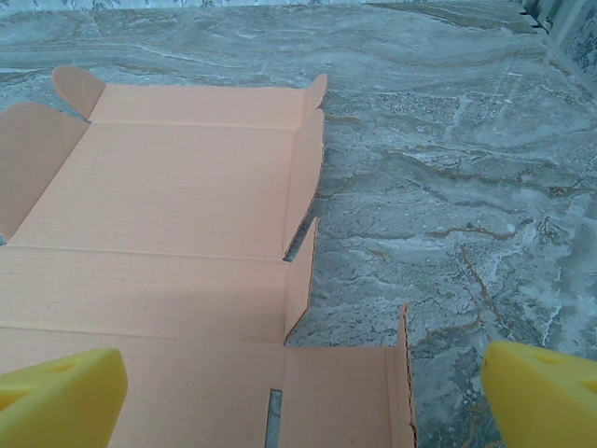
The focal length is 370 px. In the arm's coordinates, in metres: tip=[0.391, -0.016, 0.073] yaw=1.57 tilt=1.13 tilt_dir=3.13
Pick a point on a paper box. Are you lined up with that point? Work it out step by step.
Paper box: at (168, 243)
Going straight down, the gripper lands at: (304, 414)
Offset right in the picture ≈ -0.067 m
Offset up in the picture ≈ 0.080 m
Picture right, in the arm's axes = (cos(yaw), sin(yaw)) = (cos(1.57), sin(1.57)) = (0.001, 1.000)
Picture up, in the arm's axes = (-sin(yaw), cos(yaw)) = (-1.000, 0.001)
Move = offset right · picture right + offset up · picture up = -0.067 · (0.001, 1.000) + 0.080 · (-1.000, 0.001) = (-0.080, -0.067) m
New position = tip + move = (0.391, -0.016) + (-0.080, -0.067) = (0.311, -0.083) m
Length of the move = √((-0.080)² + (-0.067)²) = 0.104 m
Lined up (within 0.02 m)? 0.104 ≥ 0.02, so no
